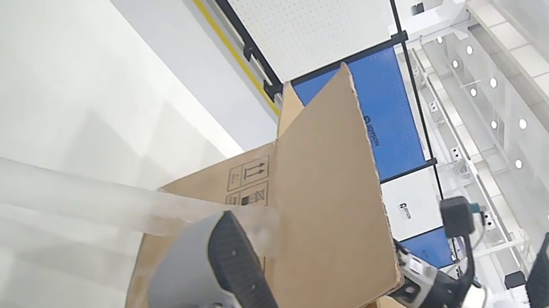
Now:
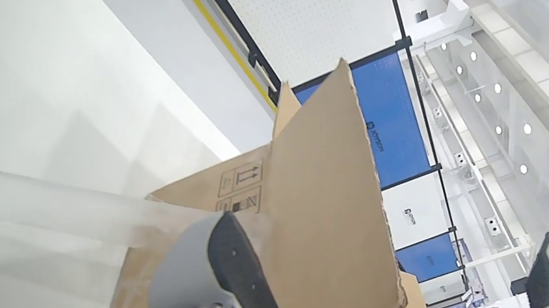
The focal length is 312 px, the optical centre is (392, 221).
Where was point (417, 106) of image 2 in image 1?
[413, 100]
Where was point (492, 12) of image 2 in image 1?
[489, 5]
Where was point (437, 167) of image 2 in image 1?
[432, 162]
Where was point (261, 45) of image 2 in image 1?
[256, 39]
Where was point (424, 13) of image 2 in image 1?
[420, 6]
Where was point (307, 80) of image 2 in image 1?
[302, 73]
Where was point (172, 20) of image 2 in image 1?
[168, 13]
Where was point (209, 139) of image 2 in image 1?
[213, 136]
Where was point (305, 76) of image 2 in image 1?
[301, 70]
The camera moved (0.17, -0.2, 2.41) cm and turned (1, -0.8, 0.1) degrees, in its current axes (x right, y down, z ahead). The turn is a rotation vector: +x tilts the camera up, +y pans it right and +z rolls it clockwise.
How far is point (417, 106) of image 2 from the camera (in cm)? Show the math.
Match in image 1: (413, 100)
Lens distortion: small
With the camera's turn undone = (413, 100) rotated by (-1, 0.8, -0.1) degrees = (417, 106)
Parallax in x = 417 - 417 = 0 px, too small to triangulate
Estimated depth ≈ 289.0 cm
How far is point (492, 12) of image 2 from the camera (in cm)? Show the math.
Match in image 1: (489, 5)
Lens distortion: too large to triangulate
Estimated depth ≈ 641.9 cm
